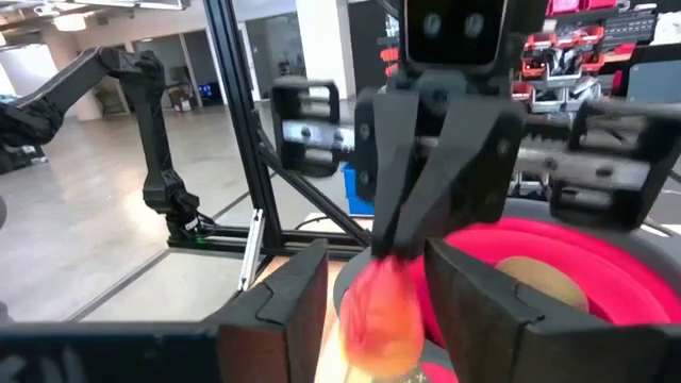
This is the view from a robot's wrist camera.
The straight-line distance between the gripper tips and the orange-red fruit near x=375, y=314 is 2 centimeters.
